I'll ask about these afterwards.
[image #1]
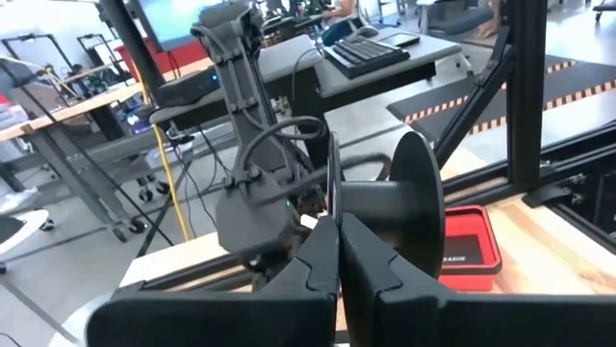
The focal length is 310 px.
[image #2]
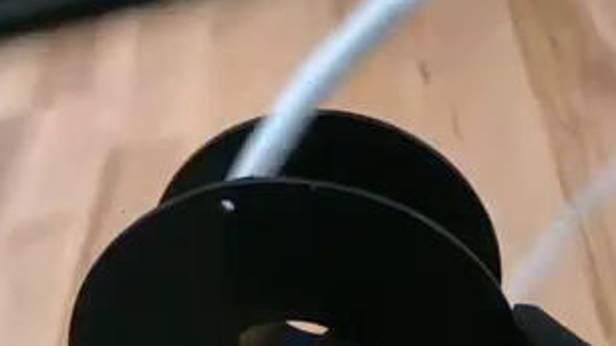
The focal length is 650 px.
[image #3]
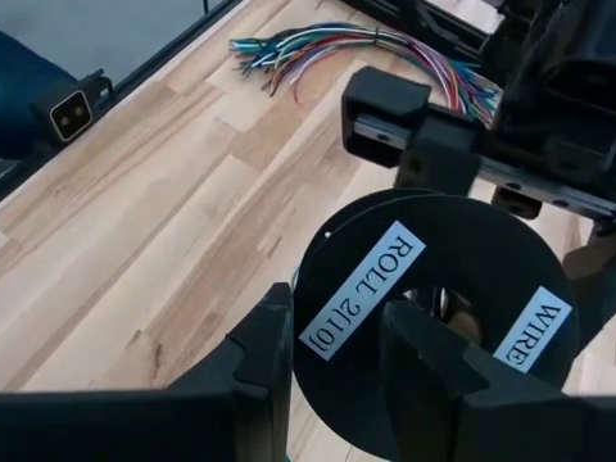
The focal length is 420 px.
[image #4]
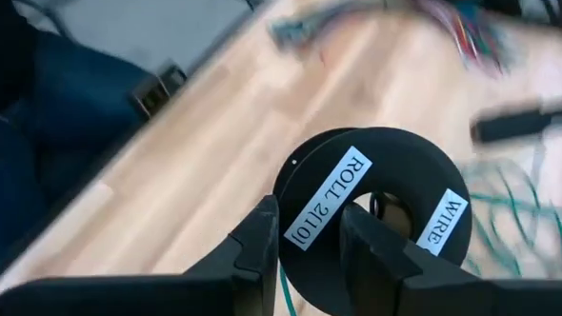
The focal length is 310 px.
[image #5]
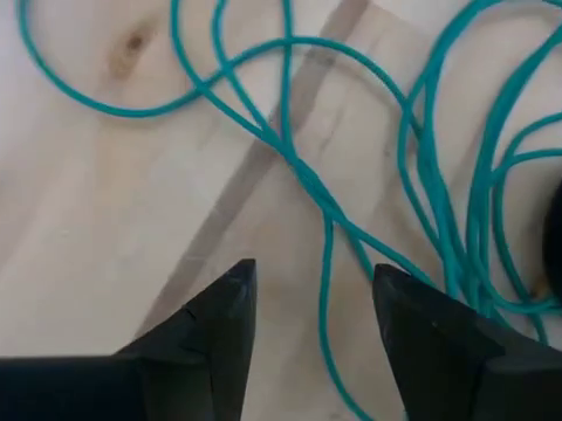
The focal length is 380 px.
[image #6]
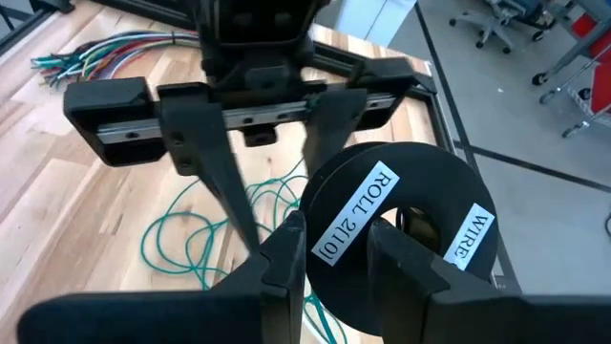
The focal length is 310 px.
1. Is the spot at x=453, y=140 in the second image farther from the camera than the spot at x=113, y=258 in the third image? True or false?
false
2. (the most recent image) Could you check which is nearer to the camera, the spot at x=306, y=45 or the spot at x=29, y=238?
the spot at x=306, y=45
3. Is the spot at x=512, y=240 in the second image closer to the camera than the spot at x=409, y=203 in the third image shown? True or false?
false
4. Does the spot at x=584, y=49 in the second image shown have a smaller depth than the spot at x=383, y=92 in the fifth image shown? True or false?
false
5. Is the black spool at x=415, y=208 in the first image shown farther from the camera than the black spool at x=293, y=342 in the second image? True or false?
true
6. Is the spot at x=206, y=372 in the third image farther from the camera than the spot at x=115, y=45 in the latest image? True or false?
false
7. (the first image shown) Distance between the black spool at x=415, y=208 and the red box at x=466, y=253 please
1 foot
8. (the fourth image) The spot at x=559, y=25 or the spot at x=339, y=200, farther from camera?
the spot at x=559, y=25
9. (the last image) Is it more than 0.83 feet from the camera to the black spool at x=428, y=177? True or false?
false
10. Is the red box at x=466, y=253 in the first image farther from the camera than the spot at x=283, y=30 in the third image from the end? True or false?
false
